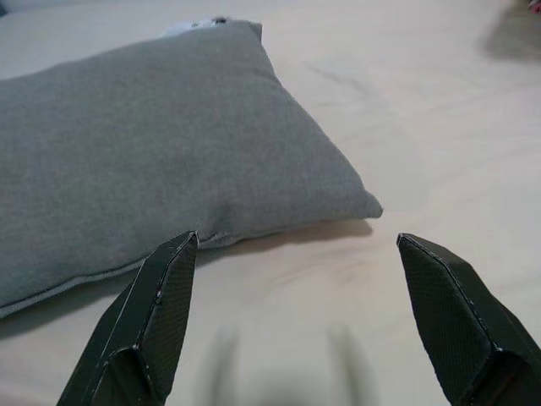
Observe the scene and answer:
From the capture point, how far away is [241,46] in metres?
0.334

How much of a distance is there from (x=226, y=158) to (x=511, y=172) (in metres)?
0.261

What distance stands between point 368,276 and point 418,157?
150 millimetres

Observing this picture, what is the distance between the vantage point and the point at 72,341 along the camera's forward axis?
23.7 centimetres

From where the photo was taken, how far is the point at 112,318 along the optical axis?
0.232ft

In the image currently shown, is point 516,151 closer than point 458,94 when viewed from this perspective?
Yes

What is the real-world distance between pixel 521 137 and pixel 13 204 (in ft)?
1.453

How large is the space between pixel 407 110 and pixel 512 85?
13.7 cm

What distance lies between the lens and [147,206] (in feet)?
0.740

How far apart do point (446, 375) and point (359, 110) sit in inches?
14.25

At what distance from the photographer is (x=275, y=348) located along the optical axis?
222 mm

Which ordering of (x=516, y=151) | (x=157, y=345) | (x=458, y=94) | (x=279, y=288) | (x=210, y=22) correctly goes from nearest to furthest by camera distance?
(x=157, y=345) → (x=279, y=288) → (x=516, y=151) → (x=458, y=94) → (x=210, y=22)

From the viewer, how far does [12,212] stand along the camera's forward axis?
220 millimetres

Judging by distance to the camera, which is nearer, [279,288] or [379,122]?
[279,288]

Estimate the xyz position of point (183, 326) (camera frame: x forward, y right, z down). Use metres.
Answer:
(0.090, -0.023, 0.034)

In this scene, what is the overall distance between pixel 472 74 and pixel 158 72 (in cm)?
38.6

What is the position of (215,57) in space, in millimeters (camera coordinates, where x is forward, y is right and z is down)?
(314, -50, -128)

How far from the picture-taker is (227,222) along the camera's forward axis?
0.234 metres

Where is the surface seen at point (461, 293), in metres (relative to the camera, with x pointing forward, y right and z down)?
(0.077, 0.043, 0.022)

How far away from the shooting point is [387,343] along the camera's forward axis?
21.4cm

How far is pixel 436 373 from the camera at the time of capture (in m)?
0.086

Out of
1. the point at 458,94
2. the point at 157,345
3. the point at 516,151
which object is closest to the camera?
the point at 157,345

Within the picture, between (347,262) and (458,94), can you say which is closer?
(347,262)
